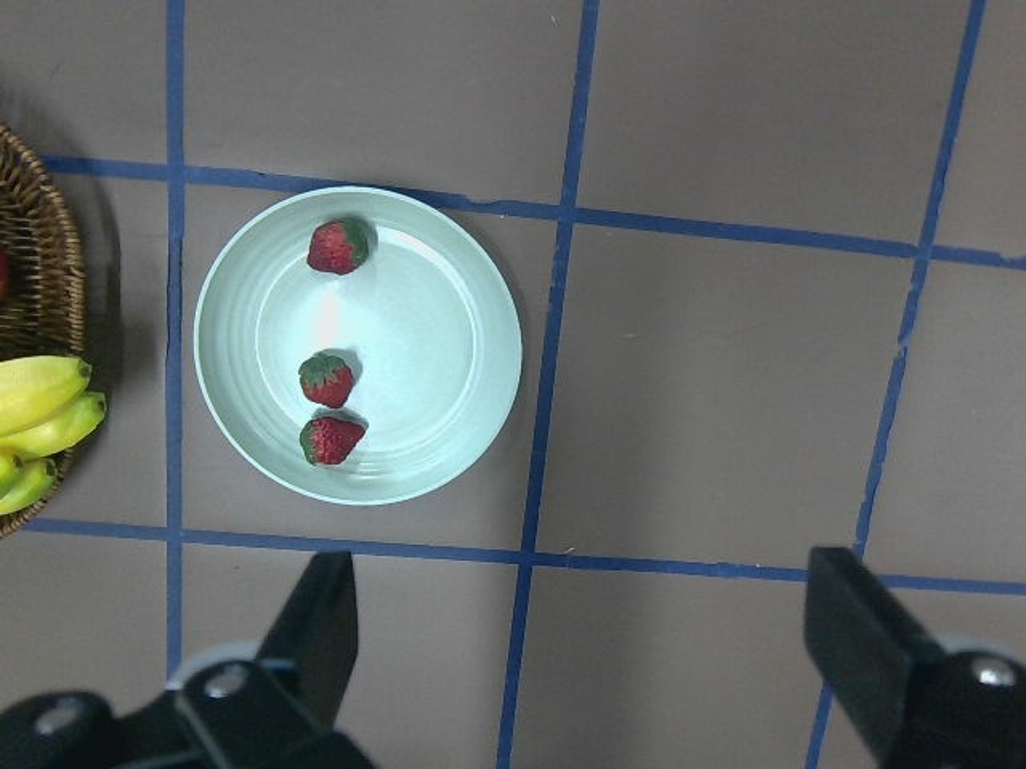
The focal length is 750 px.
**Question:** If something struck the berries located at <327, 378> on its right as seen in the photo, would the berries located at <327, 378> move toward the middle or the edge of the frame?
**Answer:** The edge.

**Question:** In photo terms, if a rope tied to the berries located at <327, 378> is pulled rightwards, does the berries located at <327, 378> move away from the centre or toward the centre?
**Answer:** Toward the centre.

